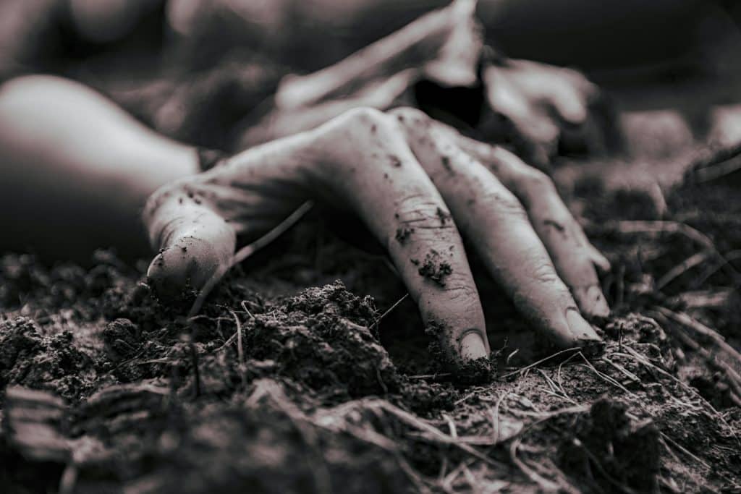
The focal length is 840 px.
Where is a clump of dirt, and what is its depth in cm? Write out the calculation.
Pixel: (325, 341)
Edge pixels: (252, 317), (394, 367)
Size in pixels = √((394 - 252)² + (367 - 317)²) = 151 px
Physical size ≈ 3.5 cm
Distance = focal length × physical size / size in pixels = 840 × 3.5 / 151 = 19.5 cm
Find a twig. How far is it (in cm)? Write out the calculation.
Pixel: (248, 252)
Edge pixels: (187, 314), (310, 201)
Size in pixels = √((310 - 187)² + (314 - 201)²) = 167 px
Physical size ≈ 5.4 cm
Distance = focal length × physical size / size in pixels = 840 × 5.4 / 167 = 27.2 cm
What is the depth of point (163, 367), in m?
0.20
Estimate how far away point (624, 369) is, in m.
0.21
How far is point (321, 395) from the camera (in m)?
0.18
